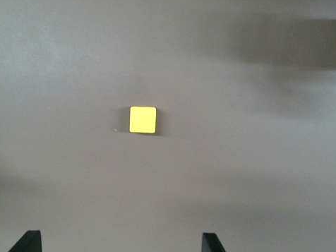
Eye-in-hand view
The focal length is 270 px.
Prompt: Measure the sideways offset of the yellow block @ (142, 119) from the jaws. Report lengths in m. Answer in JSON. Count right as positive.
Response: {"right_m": 0.016}

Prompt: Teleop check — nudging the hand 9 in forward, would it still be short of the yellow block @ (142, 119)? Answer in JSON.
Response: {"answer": true}

